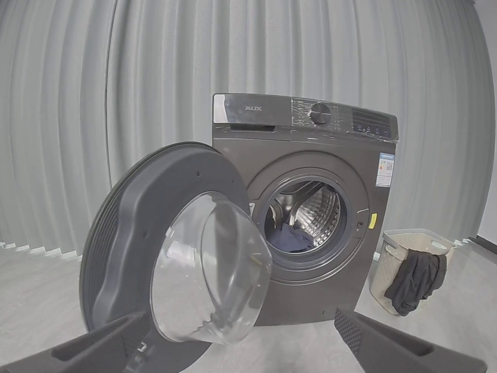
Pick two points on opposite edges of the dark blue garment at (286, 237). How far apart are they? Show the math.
Actual span ~ 17.3 cm
Endpoints: (272, 232), (311, 248)
Span in pixels = sqrt((311 - 272)**2 + (248 - 232)**2) = 42 px
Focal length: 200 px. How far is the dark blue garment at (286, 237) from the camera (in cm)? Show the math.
Distance = focal length * actual span / span in pixels = 200 * 17.3 / 42 = 82.4 cm
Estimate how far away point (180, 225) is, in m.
0.28
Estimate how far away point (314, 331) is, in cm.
72.3
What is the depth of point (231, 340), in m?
0.28
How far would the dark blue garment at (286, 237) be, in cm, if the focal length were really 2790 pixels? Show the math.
Distance = focal length * actual span / span in pixels = 2790 * 17.3 / 42 = 1149.2 cm
